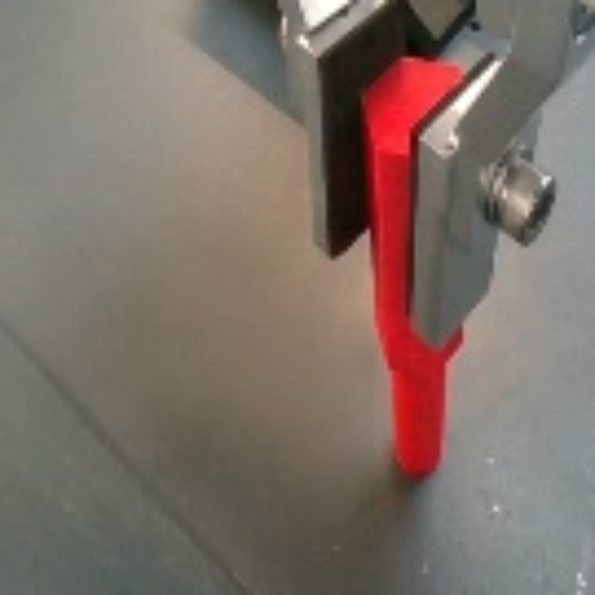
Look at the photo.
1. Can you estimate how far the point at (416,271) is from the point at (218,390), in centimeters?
approximately 10.1 cm
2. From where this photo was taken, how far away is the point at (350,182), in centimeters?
approximately 14.9 cm
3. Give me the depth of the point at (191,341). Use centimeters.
approximately 23.3 cm
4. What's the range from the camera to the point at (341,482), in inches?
approximately 8.1 in
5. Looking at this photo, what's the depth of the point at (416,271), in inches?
approximately 5.5 in
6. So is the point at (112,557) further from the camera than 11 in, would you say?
no
